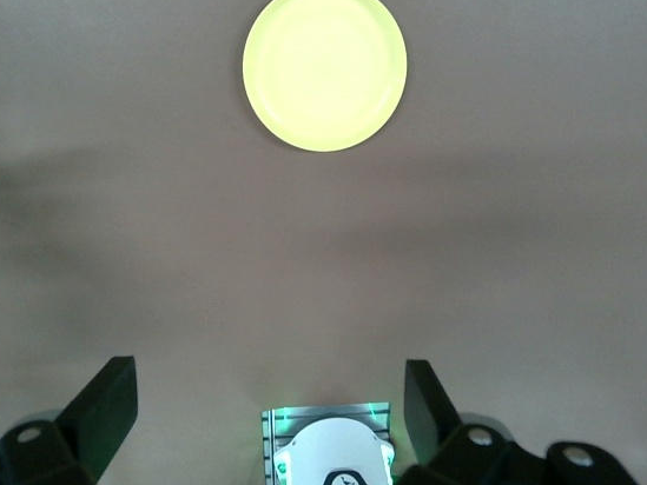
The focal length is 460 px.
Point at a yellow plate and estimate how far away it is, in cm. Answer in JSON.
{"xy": [325, 65], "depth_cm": 52.0}
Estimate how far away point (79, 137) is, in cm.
52.8
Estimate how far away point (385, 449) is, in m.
0.661
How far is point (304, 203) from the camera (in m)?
0.569
